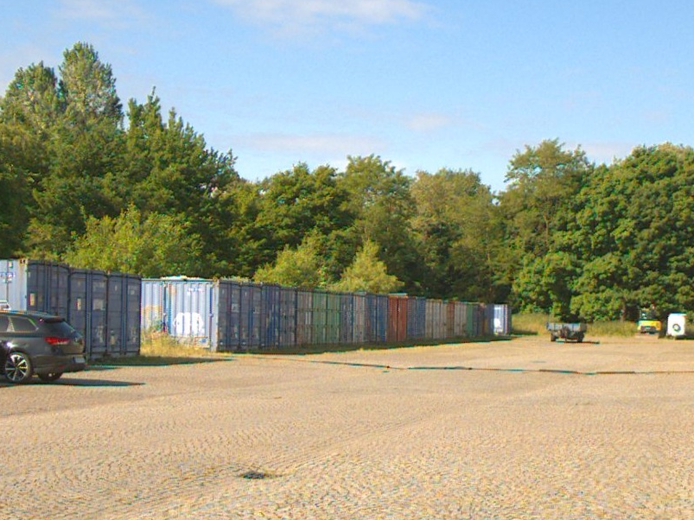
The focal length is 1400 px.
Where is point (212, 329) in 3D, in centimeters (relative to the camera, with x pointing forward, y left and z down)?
(5114, 496, 243)

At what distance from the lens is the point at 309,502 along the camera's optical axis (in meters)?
12.0

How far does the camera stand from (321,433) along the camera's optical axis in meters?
19.4

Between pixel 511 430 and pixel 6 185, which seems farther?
pixel 6 185

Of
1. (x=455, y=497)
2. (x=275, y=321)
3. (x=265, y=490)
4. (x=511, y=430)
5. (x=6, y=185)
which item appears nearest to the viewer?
(x=455, y=497)

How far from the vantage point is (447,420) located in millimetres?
22506

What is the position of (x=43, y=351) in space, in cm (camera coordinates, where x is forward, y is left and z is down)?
(2842, 621, 178)

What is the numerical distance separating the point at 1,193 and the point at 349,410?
178 ft

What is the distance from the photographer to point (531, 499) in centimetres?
1194

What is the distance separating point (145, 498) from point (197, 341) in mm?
39224

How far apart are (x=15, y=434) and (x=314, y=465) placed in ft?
15.1

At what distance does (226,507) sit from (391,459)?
14.9ft

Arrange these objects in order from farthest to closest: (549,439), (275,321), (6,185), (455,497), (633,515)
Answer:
1. (6,185)
2. (275,321)
3. (549,439)
4. (455,497)
5. (633,515)

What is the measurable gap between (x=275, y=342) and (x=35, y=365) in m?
29.3

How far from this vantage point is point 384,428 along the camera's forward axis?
68.3 ft

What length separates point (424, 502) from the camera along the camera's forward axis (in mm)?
11833

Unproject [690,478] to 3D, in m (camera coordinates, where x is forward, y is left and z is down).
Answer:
(13.51, -3.32, 2.02)

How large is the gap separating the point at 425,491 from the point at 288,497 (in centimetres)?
127

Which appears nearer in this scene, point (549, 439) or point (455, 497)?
point (455, 497)

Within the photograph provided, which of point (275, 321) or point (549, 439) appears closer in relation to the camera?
point (549, 439)

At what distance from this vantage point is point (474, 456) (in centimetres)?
1604

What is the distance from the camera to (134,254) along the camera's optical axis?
60063 millimetres

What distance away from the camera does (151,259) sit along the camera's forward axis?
63.6m
